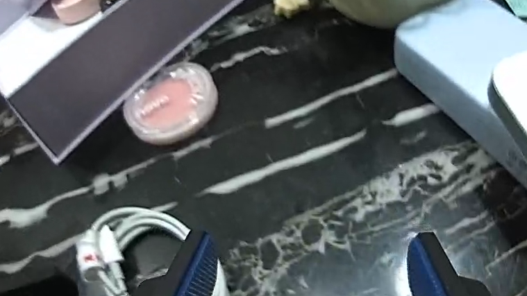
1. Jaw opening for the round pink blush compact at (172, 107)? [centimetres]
5.4 centimeters
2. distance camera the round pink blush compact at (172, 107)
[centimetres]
23.1 centimeters
